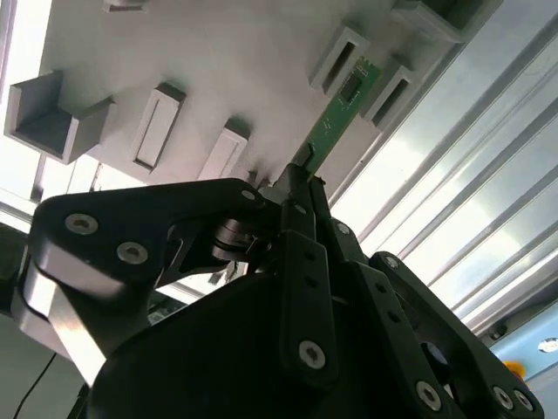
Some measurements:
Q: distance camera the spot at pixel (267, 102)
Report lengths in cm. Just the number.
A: 21.8
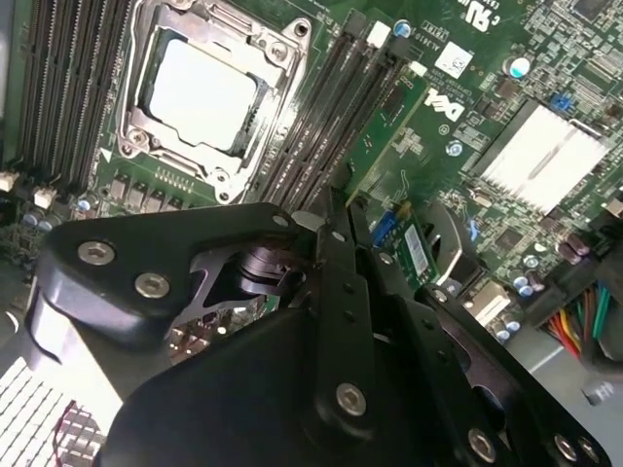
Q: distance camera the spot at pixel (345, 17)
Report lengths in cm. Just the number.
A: 16.7
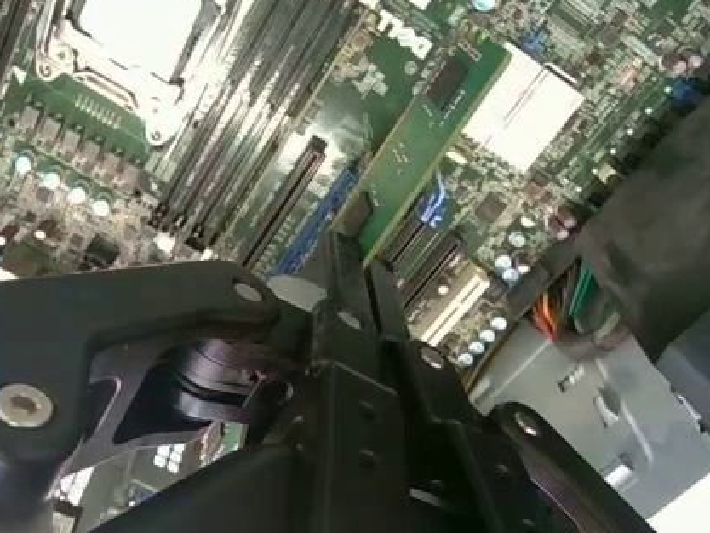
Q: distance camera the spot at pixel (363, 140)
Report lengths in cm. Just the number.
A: 32.0
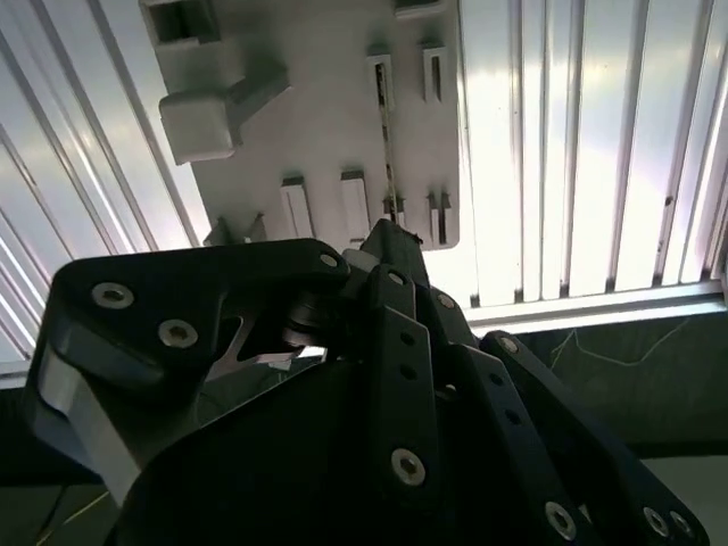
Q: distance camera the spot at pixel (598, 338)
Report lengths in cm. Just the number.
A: 145.0
